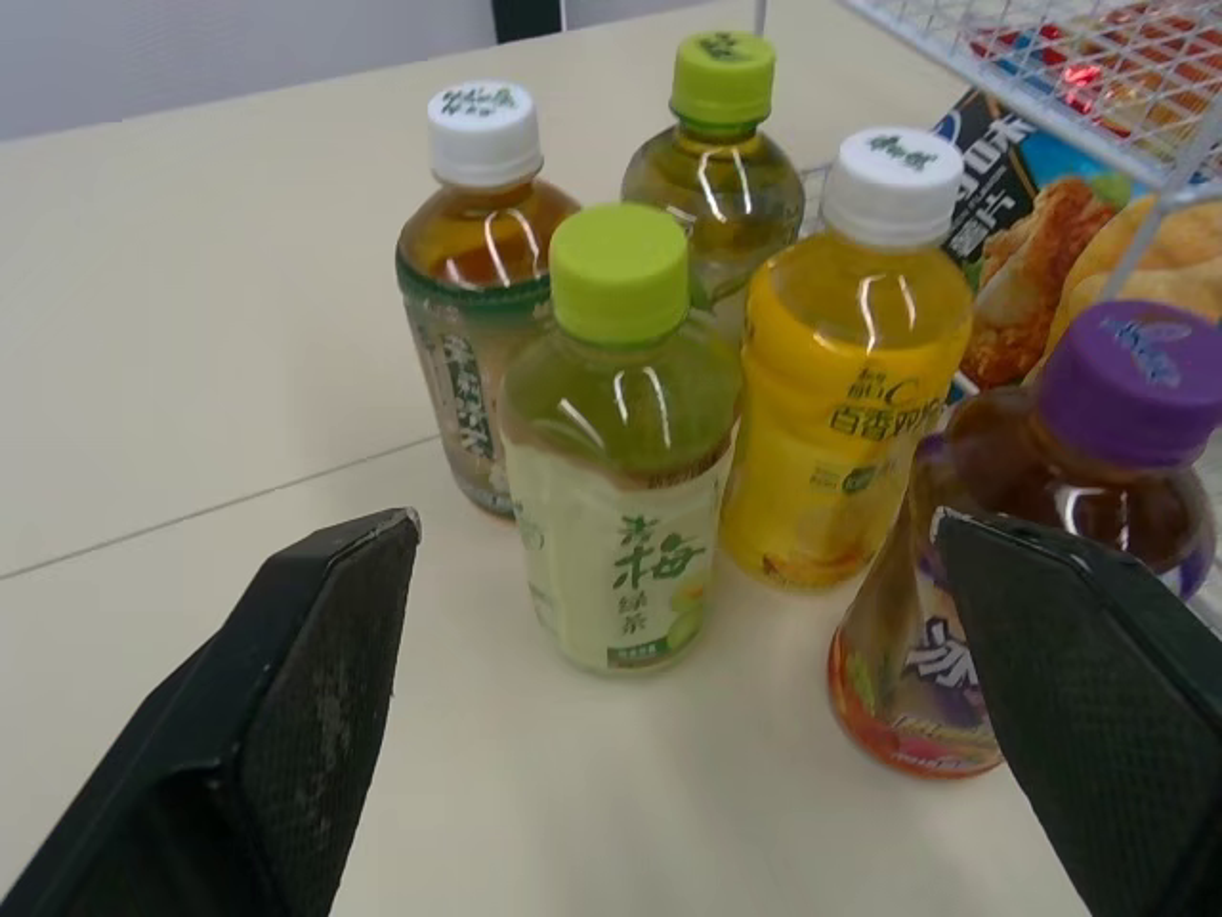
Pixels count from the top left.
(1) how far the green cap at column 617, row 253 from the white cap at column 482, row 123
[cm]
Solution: 6.9 centimeters
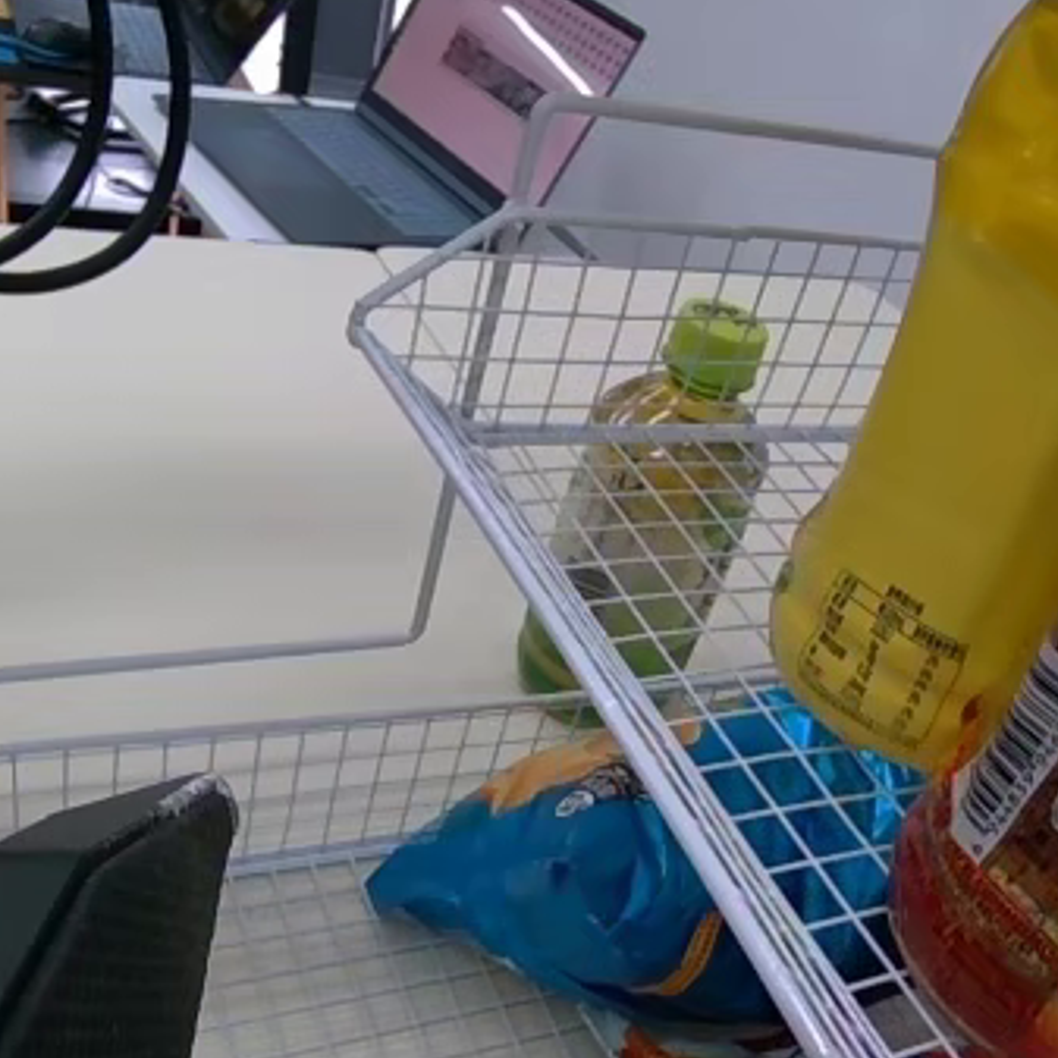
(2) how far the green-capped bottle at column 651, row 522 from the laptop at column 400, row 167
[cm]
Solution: 94.3 centimeters
